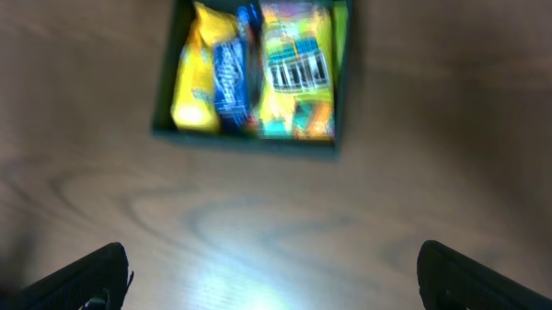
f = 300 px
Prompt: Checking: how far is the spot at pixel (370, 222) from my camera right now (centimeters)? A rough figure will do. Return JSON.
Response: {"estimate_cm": 34}

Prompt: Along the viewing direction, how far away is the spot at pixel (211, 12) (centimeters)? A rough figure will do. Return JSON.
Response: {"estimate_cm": 36}

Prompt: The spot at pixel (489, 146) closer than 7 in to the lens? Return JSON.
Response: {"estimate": false}

